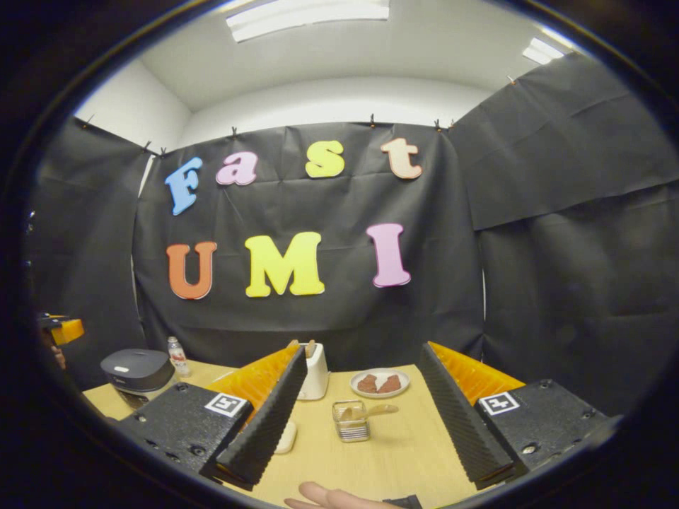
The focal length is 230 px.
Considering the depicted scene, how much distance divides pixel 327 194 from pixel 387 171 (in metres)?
0.338

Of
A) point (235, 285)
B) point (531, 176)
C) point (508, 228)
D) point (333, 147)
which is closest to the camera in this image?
point (531, 176)

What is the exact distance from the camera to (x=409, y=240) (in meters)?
0.971

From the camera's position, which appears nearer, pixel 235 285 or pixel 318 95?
pixel 235 285

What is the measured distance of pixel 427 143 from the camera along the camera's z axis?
1.115m

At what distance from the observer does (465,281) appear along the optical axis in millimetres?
927

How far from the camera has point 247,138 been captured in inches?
42.54

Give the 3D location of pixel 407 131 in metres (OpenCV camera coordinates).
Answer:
(0.386, -0.843, 1.142)

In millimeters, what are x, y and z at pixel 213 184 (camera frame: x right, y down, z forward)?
(-673, -419, 1018)

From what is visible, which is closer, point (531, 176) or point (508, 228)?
point (531, 176)

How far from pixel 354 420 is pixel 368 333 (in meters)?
0.539

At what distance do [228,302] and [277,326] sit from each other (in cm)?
25.9

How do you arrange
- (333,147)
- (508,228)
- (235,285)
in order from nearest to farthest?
1. (508,228)
2. (235,285)
3. (333,147)

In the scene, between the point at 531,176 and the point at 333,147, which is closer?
the point at 531,176

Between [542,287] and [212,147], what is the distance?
179.3cm

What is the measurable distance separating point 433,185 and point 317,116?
88.1 centimetres

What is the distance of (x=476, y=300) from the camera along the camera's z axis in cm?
91.0

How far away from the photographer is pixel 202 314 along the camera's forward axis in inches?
35.23

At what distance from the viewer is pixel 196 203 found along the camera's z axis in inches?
39.05

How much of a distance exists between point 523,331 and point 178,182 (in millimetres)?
1897

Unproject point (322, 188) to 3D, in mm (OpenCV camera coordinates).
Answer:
(-87, -359, 1051)

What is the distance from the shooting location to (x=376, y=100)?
1.262 metres

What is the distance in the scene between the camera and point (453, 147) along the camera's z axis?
108.4 centimetres
